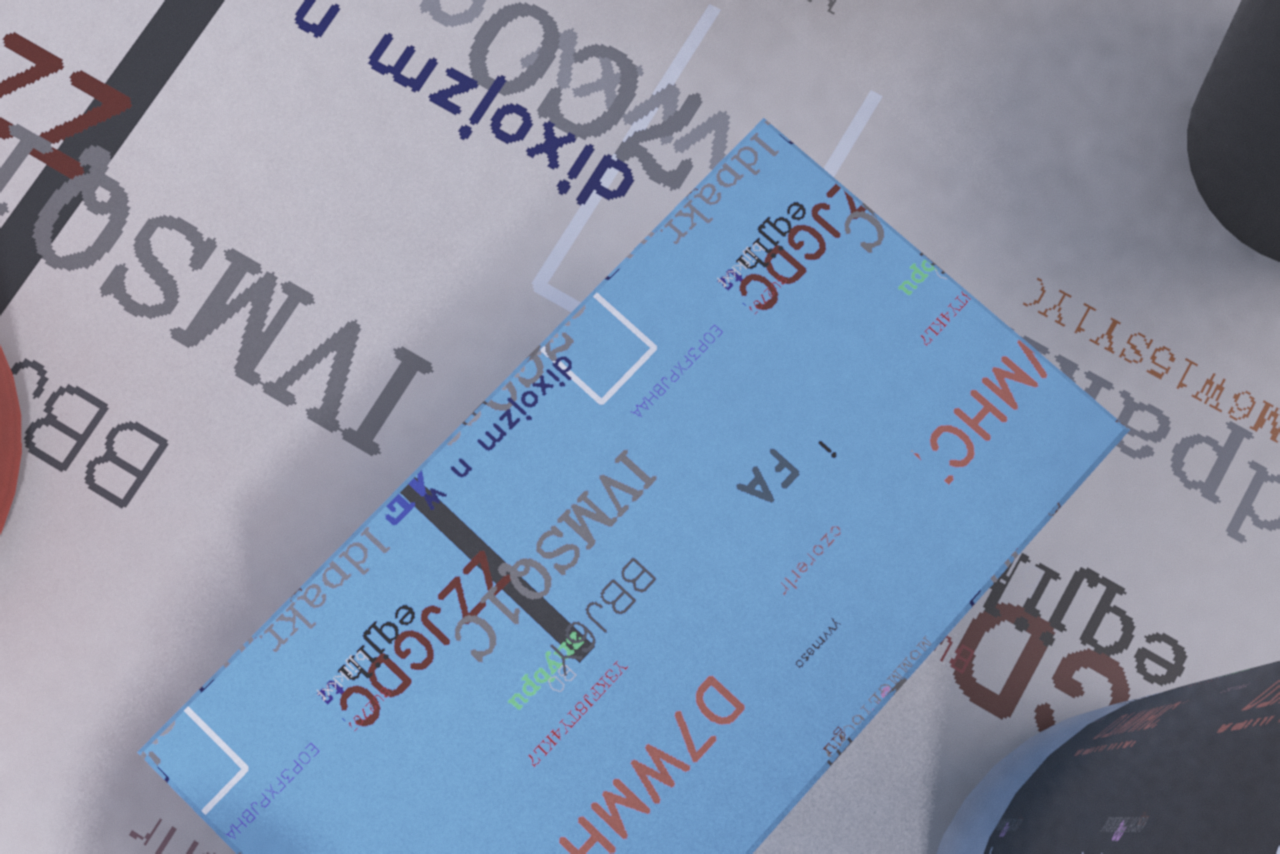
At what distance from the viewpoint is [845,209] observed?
9.04 inches

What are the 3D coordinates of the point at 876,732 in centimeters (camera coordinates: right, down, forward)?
(4.1, 5.3, 28.8)

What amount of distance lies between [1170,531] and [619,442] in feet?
0.406

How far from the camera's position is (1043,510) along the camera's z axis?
0.720 feet

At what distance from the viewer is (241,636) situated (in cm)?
29.2

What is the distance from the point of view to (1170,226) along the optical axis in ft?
1.015

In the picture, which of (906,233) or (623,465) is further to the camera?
(906,233)

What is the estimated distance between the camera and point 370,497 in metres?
0.298

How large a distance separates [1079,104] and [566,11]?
100 millimetres

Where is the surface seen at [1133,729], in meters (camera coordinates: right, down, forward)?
(0.064, 0.039, 0.213)

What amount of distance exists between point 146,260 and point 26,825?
0.104 meters

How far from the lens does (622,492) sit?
8.68 inches

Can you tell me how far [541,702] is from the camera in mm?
214

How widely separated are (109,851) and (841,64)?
19.6cm

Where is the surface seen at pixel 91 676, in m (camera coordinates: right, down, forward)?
(-0.097, 0.044, 0.291)

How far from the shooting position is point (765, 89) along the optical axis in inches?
12.46

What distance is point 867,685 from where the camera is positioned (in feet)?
0.703

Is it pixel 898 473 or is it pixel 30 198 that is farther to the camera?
pixel 30 198

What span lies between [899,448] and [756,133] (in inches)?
1.93

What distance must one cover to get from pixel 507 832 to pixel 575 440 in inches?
2.04
